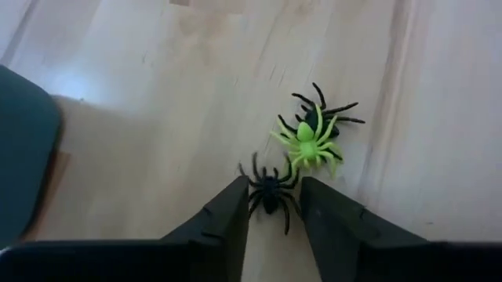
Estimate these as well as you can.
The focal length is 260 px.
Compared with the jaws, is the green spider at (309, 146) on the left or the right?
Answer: Right.
